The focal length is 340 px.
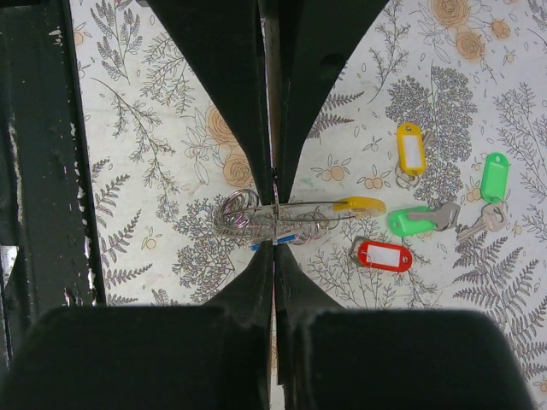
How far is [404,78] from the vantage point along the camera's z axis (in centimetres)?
29.9

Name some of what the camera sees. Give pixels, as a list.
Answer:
- thin silver wire keyring [249, 218]

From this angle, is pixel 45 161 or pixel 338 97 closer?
pixel 45 161

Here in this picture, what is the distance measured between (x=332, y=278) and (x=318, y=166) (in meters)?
0.094

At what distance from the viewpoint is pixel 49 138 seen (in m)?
0.253

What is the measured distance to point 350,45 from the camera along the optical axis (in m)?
0.084

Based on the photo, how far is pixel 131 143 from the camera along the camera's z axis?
0.262m

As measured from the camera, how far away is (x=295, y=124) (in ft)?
0.364

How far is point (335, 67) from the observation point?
92 mm

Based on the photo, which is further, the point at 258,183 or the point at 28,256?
the point at 28,256

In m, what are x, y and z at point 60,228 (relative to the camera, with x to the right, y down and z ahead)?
(-0.162, 0.015, 0.249)

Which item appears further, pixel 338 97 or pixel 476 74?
pixel 476 74

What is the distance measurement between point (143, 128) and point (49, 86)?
7.7 centimetres

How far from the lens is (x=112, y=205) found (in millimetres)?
256

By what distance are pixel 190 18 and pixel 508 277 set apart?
33.8 centimetres

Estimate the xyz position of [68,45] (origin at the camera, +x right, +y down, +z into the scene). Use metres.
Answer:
(-0.164, -0.129, 0.261)

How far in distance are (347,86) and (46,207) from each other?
26.0 cm

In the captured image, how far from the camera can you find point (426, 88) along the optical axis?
301mm
